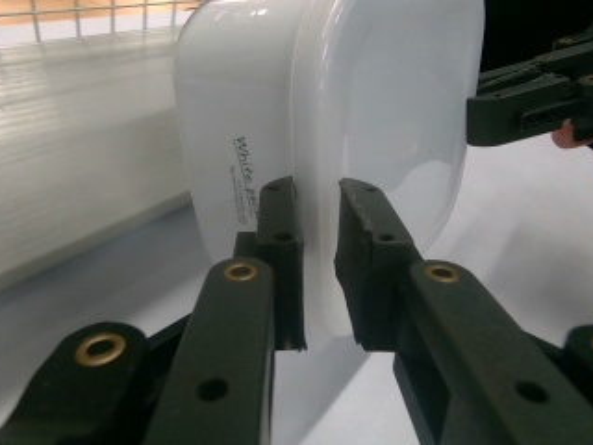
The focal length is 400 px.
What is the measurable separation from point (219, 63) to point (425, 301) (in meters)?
0.094

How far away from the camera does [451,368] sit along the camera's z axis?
58 millimetres

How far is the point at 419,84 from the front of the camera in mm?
166

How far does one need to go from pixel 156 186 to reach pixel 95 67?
0.358 ft

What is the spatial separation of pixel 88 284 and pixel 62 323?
20 mm

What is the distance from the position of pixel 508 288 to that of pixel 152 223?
227 millimetres

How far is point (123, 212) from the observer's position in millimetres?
189

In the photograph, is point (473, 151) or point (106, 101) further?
point (473, 151)

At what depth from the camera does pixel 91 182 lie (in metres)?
0.194

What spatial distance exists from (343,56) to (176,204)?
0.440 feet

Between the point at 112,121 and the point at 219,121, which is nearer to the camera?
the point at 219,121

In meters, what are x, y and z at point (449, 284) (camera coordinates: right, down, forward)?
(0.027, 0.011, 0.073)

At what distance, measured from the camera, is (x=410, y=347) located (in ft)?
0.258

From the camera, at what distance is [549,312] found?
26.4 cm

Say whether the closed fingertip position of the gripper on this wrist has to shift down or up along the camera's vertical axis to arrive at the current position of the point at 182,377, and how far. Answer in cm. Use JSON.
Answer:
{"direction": "down", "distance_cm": 1.8}

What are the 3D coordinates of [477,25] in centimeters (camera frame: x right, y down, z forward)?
(7.6, -8.3, 16.9)

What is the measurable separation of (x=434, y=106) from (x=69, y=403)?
169 millimetres

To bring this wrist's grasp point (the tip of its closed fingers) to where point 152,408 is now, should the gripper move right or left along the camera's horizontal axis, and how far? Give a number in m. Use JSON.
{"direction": "left", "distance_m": 0.031}

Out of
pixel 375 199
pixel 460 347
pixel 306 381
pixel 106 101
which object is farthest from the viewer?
pixel 106 101

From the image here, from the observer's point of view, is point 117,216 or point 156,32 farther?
point 156,32

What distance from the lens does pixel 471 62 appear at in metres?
0.175

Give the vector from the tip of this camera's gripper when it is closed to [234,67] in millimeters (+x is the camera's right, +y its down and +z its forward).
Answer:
(-27, -48, 9)

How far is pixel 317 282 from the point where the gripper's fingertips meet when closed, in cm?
1.9

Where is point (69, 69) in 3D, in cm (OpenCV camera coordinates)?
(-14.1, -9.5, 24.5)

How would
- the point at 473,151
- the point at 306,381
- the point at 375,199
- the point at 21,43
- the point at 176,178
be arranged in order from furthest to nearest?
the point at 473,151, the point at 21,43, the point at 176,178, the point at 306,381, the point at 375,199

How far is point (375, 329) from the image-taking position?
88 mm

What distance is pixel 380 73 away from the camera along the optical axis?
14.4 centimetres
